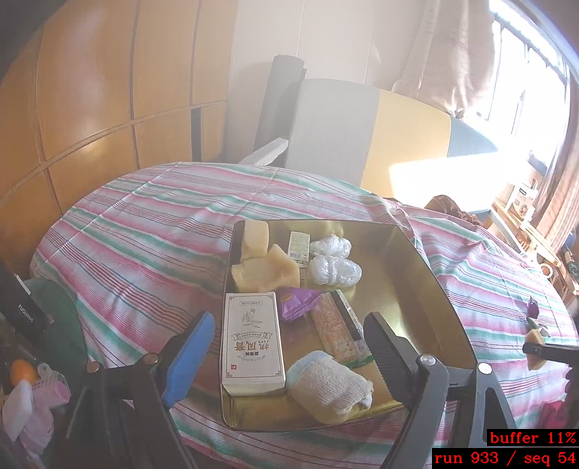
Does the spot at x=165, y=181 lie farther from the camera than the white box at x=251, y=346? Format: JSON {"estimate": true}
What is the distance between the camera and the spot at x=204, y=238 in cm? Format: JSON {"estimate_cm": 36.0}
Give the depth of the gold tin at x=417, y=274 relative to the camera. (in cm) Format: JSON {"estimate_cm": 30.2}
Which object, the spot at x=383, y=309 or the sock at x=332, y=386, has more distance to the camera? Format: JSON {"estimate": "spot at x=383, y=309"}
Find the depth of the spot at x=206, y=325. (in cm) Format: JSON {"estimate_cm": 10.0}
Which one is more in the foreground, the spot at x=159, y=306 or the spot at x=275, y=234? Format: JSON {"estimate": "spot at x=159, y=306"}
